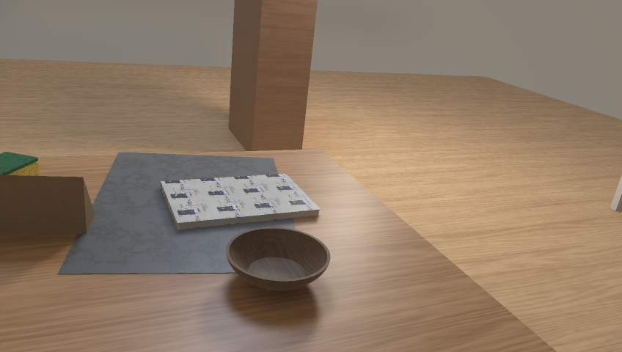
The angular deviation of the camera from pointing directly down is 69 degrees.
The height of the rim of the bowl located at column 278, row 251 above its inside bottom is 30 mm.
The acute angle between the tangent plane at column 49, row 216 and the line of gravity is 0 degrees.
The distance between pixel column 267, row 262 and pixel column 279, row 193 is 216 mm.
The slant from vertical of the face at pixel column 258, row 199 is 90 degrees.
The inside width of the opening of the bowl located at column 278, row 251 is 122 mm.
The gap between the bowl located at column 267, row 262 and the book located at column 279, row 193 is 87 mm.
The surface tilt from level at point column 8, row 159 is 0 degrees.
